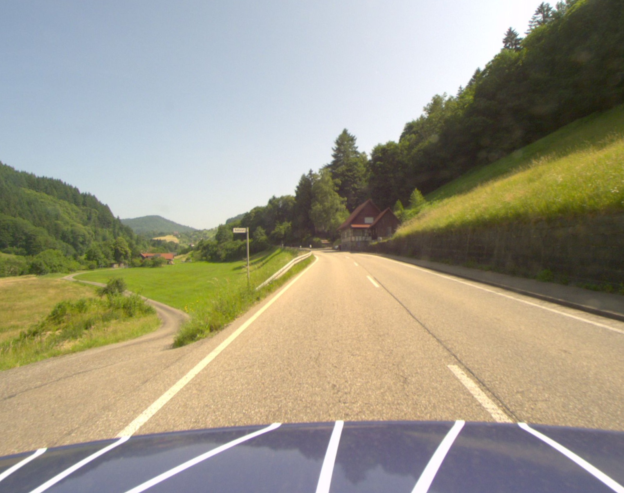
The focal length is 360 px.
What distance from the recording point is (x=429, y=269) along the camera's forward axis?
19679mm

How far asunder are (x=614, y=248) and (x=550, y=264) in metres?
2.55

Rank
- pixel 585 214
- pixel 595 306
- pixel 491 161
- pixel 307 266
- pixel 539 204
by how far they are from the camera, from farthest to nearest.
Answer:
pixel 491 161 > pixel 307 266 > pixel 539 204 > pixel 585 214 > pixel 595 306

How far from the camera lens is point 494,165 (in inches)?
2488

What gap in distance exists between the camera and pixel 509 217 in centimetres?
1391

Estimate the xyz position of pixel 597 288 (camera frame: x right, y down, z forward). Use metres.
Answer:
(7.36, 1.08, 8.55)

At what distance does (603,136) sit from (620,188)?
2785cm

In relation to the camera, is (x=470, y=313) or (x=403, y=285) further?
(x=403, y=285)

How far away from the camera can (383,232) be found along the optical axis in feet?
170

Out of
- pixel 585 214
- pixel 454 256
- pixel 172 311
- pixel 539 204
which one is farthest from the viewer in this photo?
pixel 172 311

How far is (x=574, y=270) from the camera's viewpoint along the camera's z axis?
9606 millimetres

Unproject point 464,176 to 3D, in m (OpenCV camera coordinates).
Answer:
(32.74, -14.80, 73.00)

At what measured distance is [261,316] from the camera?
8.40 m

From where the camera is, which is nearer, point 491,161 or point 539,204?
point 539,204

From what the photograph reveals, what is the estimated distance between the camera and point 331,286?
13.5 metres

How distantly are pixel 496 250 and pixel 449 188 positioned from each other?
55214 mm

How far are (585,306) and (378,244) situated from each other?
1572 inches

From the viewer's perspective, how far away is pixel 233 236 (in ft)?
41.2

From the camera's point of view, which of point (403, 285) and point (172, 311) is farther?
point (172, 311)

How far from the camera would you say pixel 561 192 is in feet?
35.8

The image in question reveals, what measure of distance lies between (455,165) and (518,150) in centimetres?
1313

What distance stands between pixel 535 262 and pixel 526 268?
1.83 feet

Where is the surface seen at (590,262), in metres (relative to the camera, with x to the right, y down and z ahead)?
(7.52, 0.45, 8.99)
